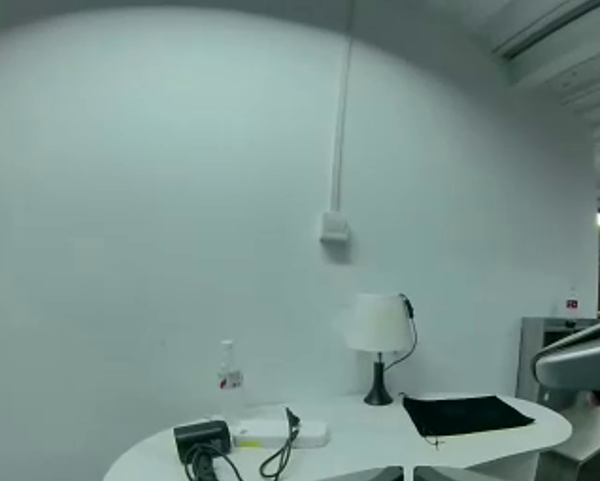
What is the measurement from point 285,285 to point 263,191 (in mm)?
308

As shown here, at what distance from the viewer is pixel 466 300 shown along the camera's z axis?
1.033 metres

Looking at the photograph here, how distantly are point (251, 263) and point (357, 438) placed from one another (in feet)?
1.966

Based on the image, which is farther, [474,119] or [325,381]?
[474,119]

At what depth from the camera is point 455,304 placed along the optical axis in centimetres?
101.8

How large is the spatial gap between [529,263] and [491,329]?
45.0cm

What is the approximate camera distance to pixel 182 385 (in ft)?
2.675

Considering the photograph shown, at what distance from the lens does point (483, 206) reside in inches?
45.07

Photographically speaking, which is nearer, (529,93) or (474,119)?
(474,119)

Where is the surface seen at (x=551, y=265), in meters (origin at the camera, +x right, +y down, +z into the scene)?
(1.363, 0.043, 1.187)

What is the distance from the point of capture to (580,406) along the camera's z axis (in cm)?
98.8

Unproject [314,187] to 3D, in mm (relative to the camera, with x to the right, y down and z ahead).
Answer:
(44, -177, 1009)

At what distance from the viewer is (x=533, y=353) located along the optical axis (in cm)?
96.5

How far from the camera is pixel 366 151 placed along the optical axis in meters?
1.075

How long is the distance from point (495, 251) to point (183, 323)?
1.269 m

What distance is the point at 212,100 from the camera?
3.312ft

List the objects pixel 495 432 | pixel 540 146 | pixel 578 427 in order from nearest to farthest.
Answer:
pixel 495 432
pixel 578 427
pixel 540 146

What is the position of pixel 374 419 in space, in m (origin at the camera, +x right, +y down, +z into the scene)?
(0.179, 0.484, 0.656)

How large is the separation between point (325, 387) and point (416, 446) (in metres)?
0.429

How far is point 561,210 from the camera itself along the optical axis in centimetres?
128.5

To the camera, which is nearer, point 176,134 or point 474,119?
point 176,134

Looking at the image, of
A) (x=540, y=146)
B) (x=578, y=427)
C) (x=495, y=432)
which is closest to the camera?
(x=495, y=432)

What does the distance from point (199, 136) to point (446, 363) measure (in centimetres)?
121.0
